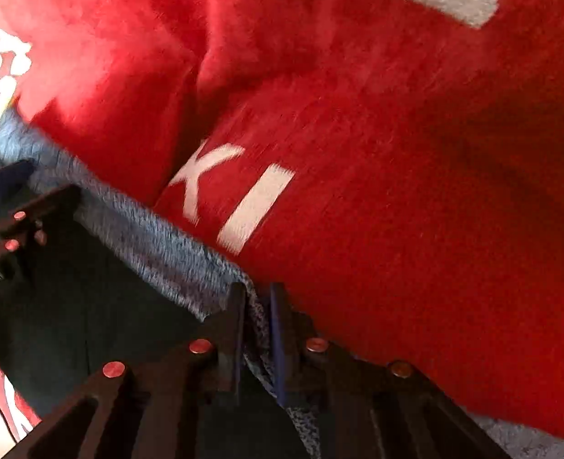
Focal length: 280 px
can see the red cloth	yes
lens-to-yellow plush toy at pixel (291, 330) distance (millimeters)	no yellow plush toy visible
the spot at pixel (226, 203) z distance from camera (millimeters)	135
